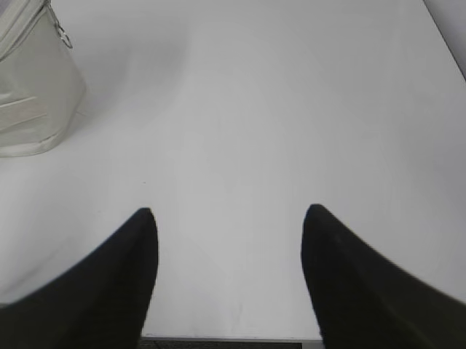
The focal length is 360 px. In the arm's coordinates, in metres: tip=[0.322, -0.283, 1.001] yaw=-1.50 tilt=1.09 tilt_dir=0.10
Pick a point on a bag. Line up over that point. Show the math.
Bag: pixel (33, 94)
Where the gripper would land: below the image
Gap right in the image ≈ -0.199 m
Gap up in the image ≈ 0.222 m
Image right, in the arm's axes = (cos(yaw), sin(yaw)) = (cos(-1.50), sin(-1.50)) = (0.071, -0.997)
Image up, in the arm's axes = (-sin(yaw), cos(yaw)) = (0.997, 0.071)
Move = gap right × image right + gap up × image up = -0.199 × (0.071, -0.997) + 0.222 × (0.997, 0.071) = (0.207, 0.214) m
Goal = tip + move = (0.322, -0.283) + (0.207, 0.214) = (0.529, -0.069) m
Length of the move = √(0.207² + 0.214²) = 0.298 m
Already lined up (within 0.02 m)? 0.298 ≥ 0.02, so no
